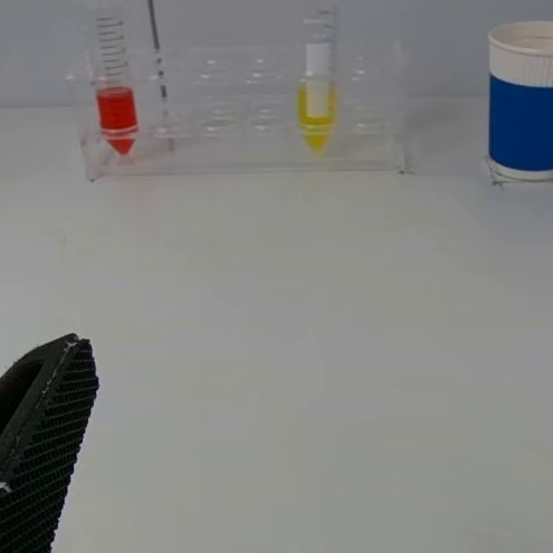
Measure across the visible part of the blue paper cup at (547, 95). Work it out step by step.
True size ≈ 10.9 cm
Opposite edges: (547, 21), (547, 179)
Apparent size = 179 − 21 = 158 px
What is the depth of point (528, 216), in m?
0.473
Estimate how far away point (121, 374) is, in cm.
35.3
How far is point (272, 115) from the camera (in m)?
0.586
